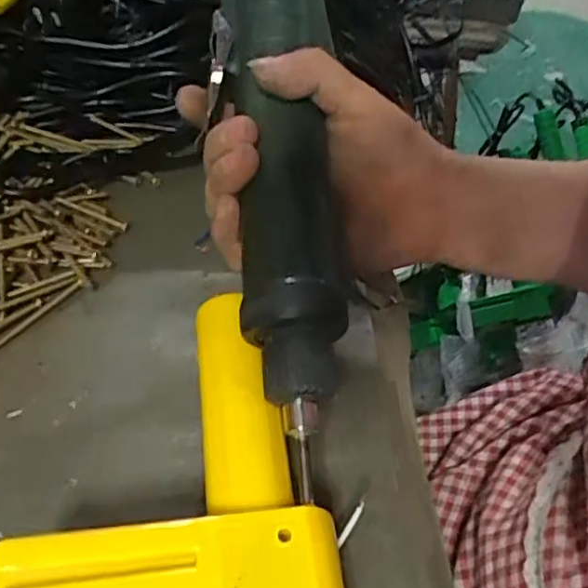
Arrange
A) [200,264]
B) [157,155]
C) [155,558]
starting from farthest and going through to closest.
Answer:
[157,155], [200,264], [155,558]

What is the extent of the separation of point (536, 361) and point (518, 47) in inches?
51.94

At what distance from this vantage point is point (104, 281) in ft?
1.12

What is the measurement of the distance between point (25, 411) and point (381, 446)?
16.6 centimetres

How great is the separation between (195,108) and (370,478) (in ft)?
0.59

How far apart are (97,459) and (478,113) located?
177.2 centimetres

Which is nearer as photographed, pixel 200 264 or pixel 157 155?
pixel 200 264

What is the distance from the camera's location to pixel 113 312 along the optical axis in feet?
1.08

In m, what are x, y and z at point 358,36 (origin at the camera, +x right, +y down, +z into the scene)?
(0.049, -0.196, 0.474)

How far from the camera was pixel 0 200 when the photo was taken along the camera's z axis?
344 mm

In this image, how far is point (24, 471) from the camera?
272 mm

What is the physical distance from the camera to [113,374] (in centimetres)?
30.5

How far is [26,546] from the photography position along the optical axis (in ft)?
0.64

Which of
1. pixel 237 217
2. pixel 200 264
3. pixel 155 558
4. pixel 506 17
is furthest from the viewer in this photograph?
pixel 506 17

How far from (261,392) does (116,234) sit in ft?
0.54

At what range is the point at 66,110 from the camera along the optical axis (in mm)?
419

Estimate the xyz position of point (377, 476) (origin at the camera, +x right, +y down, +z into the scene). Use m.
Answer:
(0.037, 0.082, 0.278)

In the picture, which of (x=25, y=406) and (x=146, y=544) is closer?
(x=146, y=544)

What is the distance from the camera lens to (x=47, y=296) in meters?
0.33

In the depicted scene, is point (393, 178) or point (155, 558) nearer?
point (155, 558)

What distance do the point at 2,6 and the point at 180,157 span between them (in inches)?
5.38

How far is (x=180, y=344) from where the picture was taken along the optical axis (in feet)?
1.03

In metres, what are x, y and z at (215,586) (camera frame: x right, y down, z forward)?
(-0.025, 0.093, 0.197)
